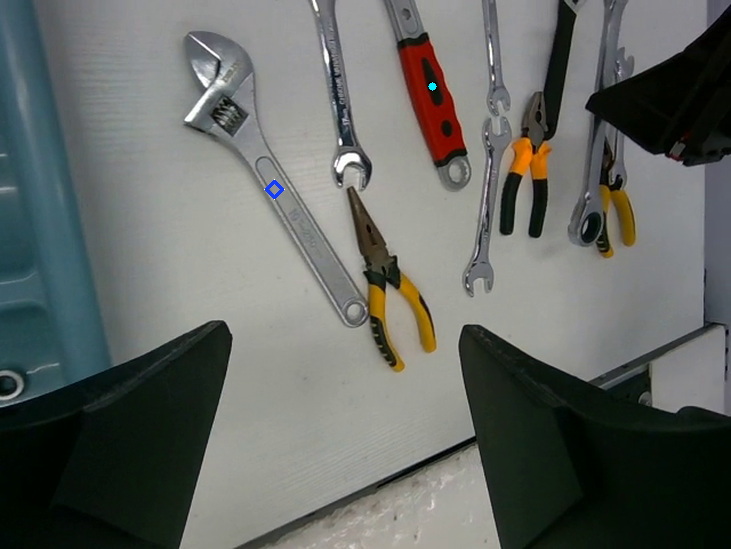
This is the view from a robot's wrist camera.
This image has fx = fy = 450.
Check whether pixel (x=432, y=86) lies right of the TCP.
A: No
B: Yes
B
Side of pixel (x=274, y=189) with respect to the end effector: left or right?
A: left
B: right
A
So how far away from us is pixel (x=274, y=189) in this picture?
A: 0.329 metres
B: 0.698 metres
A
